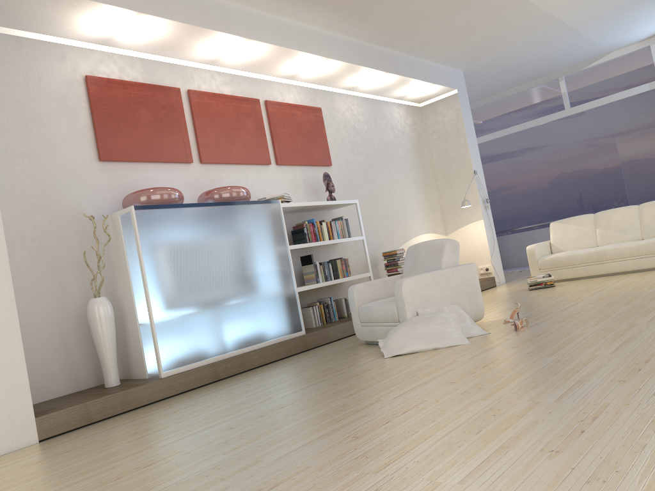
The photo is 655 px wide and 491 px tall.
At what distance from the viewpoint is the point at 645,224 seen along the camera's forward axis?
7.58 metres

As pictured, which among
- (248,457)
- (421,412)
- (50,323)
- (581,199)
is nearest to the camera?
(248,457)

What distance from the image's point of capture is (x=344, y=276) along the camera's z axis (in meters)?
6.78

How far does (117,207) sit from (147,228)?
765 millimetres

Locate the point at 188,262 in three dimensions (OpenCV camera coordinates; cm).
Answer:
(-119, 14, 485)

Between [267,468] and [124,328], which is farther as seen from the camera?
[124,328]

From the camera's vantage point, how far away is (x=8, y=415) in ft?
11.9

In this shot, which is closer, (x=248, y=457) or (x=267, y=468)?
(x=267, y=468)

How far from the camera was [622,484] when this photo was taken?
1631mm

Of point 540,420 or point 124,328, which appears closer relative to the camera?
point 540,420

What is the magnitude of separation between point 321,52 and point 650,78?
518 inches

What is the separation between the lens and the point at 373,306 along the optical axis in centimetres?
512

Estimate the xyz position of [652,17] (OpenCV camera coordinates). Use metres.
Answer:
(4.90, -3.43, 8.54)

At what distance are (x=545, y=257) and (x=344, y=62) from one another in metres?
3.85

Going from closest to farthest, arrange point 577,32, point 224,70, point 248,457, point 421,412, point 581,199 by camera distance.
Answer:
point 248,457 < point 421,412 < point 224,70 < point 577,32 < point 581,199

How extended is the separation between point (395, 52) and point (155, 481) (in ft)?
22.4

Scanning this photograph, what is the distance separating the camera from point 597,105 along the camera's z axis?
401 inches

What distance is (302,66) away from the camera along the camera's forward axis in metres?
6.88

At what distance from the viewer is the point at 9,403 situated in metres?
3.63

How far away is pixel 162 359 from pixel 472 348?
2407mm

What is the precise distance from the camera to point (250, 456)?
257 centimetres

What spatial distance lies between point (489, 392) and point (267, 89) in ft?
16.7

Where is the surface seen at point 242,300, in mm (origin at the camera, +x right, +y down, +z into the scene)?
(-784, 508, 5206)
